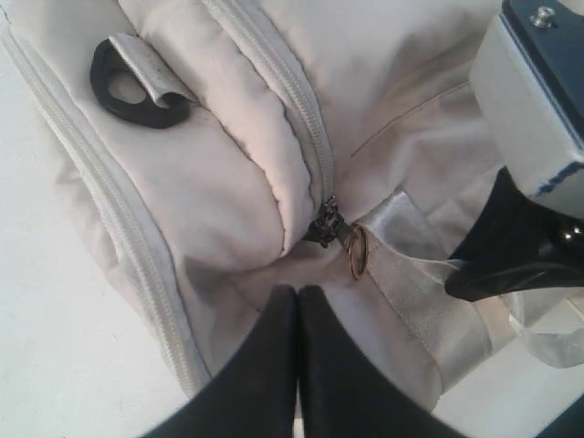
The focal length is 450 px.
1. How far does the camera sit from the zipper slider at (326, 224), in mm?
229 millimeters
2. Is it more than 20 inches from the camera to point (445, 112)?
No
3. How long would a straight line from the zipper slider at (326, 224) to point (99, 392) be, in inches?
7.7 inches
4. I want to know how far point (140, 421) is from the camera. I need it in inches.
11.6 inches
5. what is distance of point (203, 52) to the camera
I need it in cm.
19.0 centimeters
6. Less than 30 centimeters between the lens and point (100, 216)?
Yes
